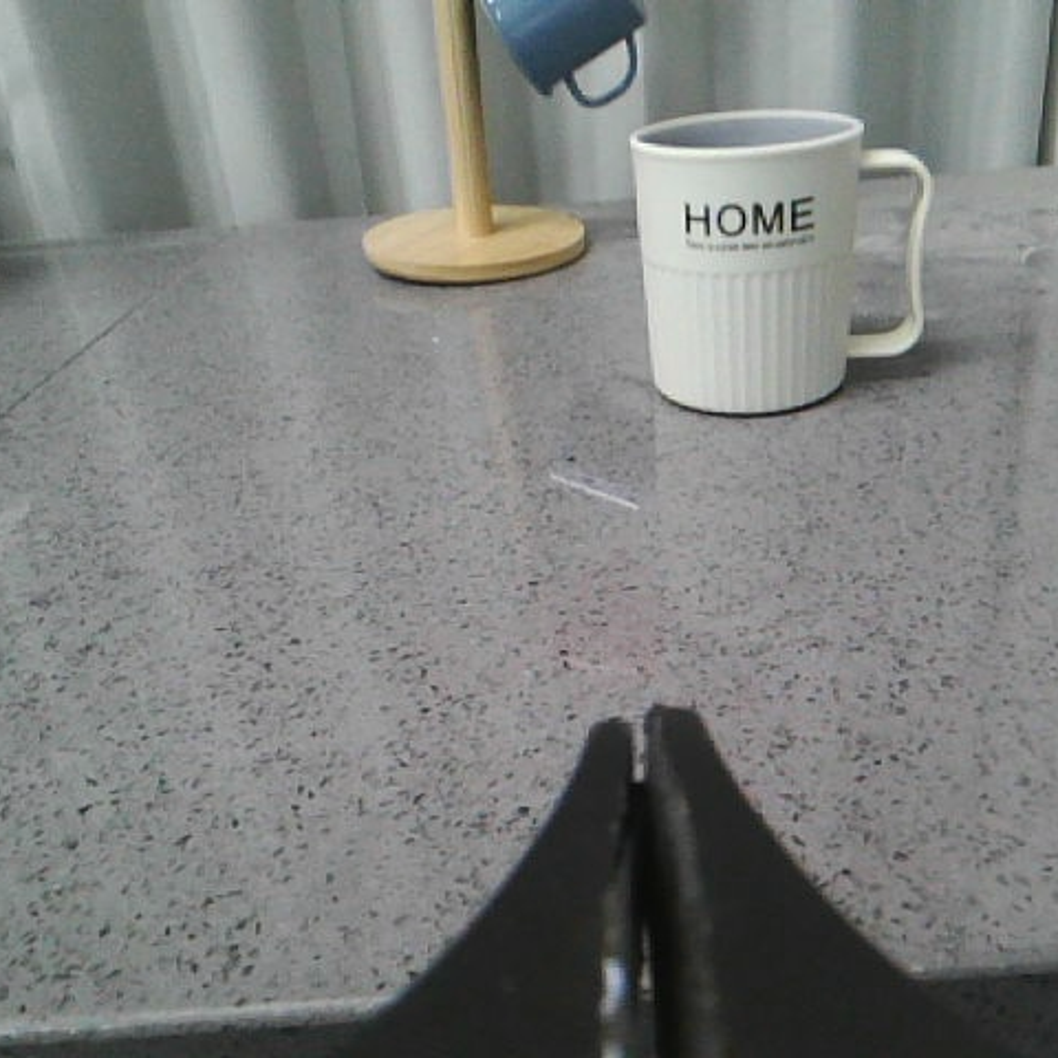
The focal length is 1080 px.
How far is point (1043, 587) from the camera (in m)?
0.293
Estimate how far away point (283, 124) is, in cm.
73.7
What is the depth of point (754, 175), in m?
0.360
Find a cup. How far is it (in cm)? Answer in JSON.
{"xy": [748, 192], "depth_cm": 36.3}
